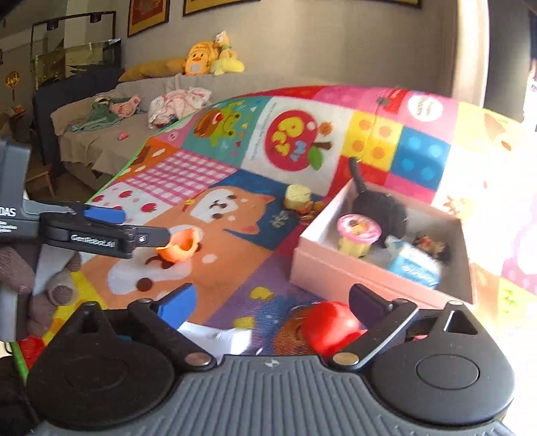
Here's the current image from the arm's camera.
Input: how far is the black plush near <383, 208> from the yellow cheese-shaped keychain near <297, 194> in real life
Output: Approximately 14.4 cm.
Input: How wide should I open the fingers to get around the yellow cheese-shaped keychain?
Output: Approximately 4.1 cm.
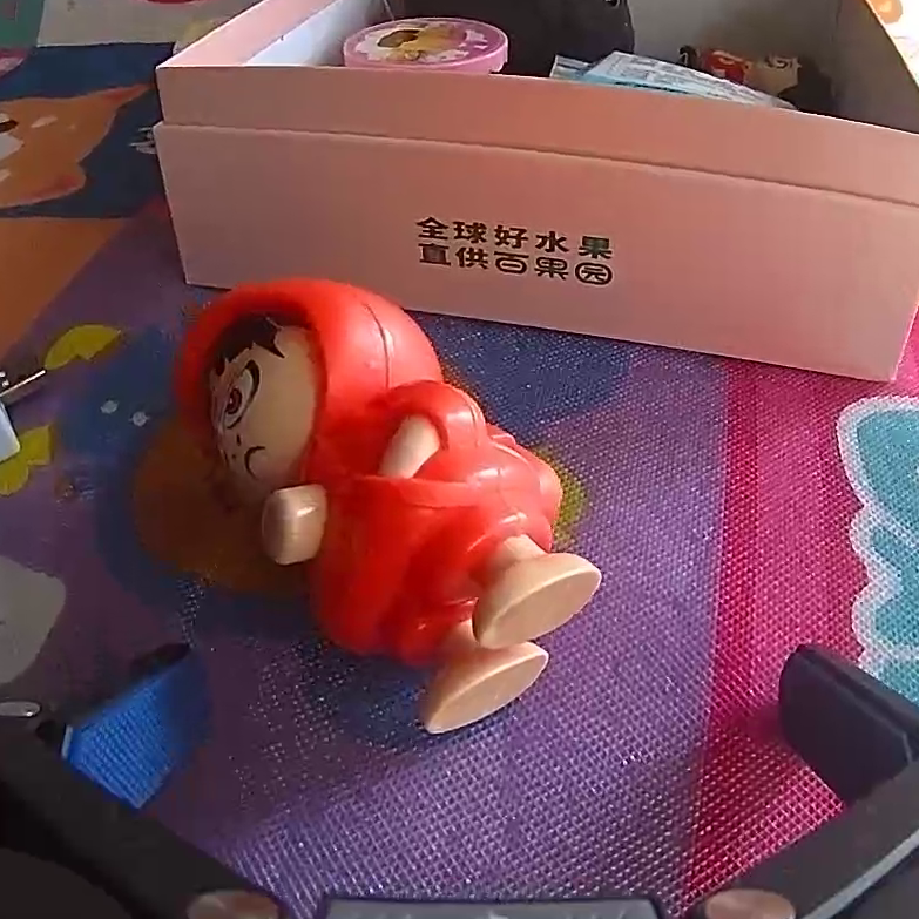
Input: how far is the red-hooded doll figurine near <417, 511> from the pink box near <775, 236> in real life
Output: Approximately 11.4 cm.
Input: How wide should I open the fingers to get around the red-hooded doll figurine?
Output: Approximately 3.8 cm.
